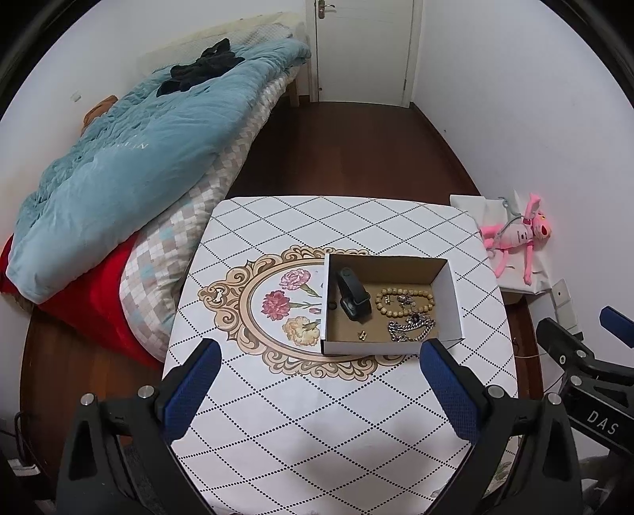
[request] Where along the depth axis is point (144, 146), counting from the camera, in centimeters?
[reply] 36.2
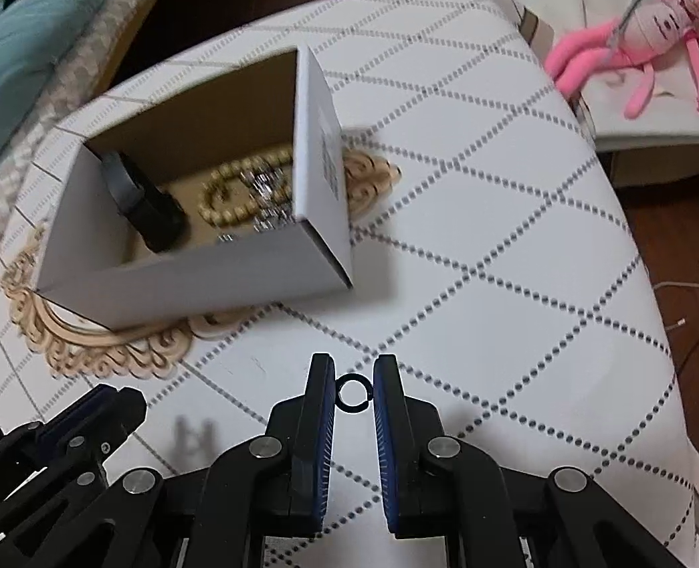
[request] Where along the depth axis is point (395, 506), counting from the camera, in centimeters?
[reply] 6.8
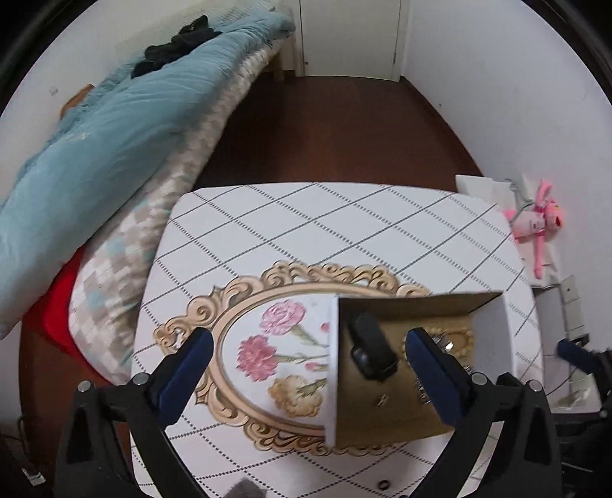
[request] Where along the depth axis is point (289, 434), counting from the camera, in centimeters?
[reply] 18.6
